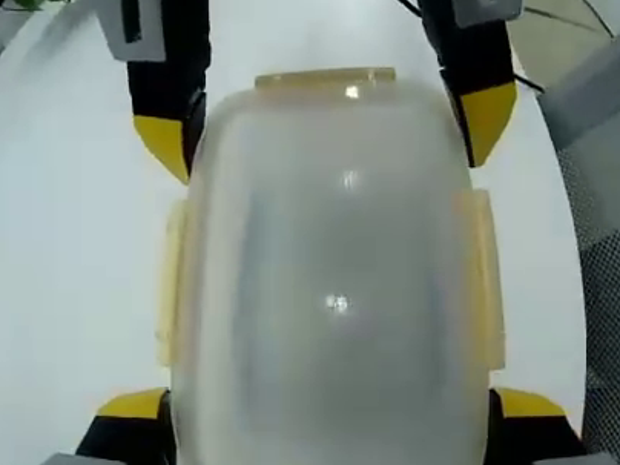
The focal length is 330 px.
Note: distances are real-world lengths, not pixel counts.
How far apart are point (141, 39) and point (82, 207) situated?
0.671ft

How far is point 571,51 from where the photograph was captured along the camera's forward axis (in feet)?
3.800

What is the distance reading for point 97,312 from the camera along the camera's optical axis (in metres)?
0.192

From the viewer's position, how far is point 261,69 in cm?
23.8

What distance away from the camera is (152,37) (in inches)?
3.12

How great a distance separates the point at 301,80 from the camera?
15.3cm

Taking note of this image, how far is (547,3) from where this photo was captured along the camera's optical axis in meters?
1.303

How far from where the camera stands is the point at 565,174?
0.195 metres

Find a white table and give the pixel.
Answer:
(32,270)

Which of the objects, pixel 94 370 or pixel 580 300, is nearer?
pixel 580 300

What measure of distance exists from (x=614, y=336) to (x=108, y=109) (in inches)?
18.57

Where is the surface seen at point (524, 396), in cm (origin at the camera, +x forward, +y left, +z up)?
(8.0, -6.9, -5.5)

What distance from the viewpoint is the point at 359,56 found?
229mm

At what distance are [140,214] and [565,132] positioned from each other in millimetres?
327

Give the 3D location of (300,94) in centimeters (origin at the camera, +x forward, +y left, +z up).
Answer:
(15.4, 0.6, 6.9)

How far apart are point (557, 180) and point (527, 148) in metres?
0.032

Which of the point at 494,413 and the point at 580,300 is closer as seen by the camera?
the point at 494,413

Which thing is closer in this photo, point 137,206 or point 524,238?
point 524,238
